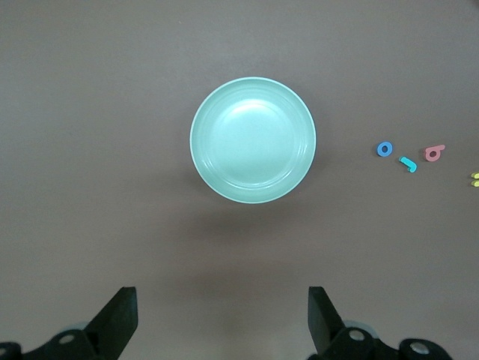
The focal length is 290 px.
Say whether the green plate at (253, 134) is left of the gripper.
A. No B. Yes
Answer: A.
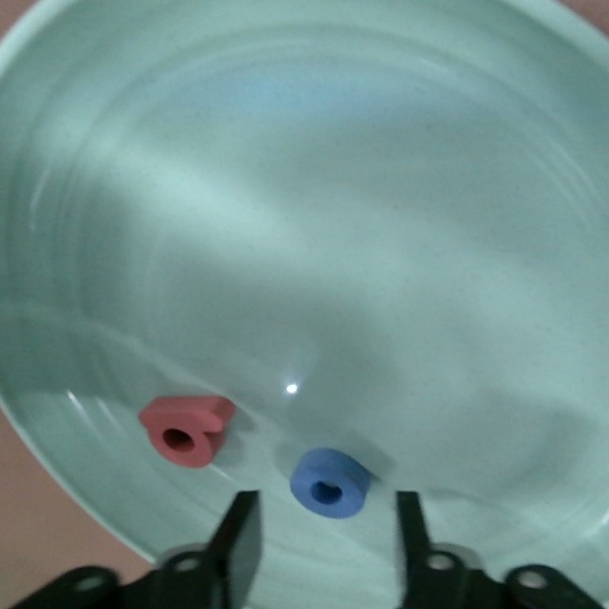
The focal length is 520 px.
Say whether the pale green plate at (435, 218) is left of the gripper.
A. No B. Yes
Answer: A.
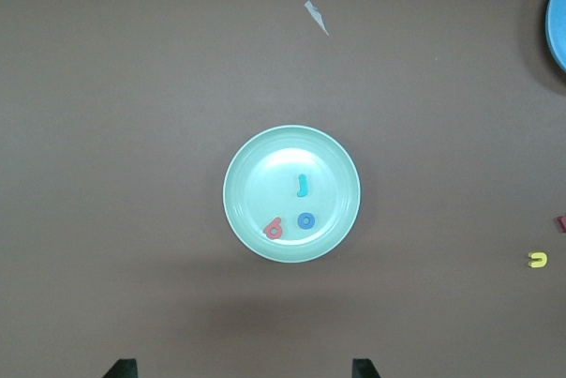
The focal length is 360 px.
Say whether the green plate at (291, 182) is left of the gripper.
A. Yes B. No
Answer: B.
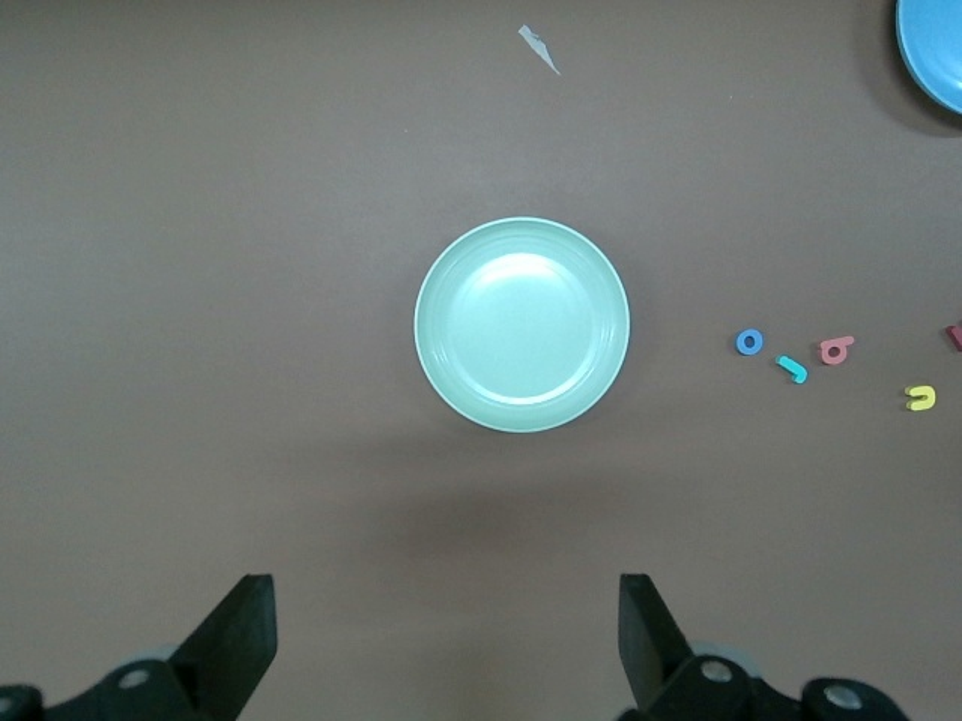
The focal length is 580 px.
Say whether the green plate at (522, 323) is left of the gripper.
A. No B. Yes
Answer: A.
